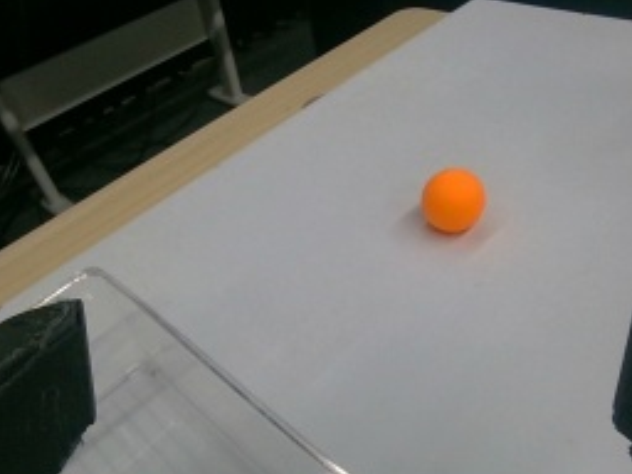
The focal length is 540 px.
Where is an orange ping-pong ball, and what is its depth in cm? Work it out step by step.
Location: (453, 191)
Opposite edges: (430, 222), (475, 177)
Size in pixels = sqrt((475 - 430)^2 + (222 - 177)^2) = 64 px
Actual size ≈ 4.0 cm
Depth = focal length * actual size / size in pixels = 540 * 4.0 / 64 = 33.8 cm
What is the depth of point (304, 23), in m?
2.420
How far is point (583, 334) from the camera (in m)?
0.290
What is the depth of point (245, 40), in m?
2.267
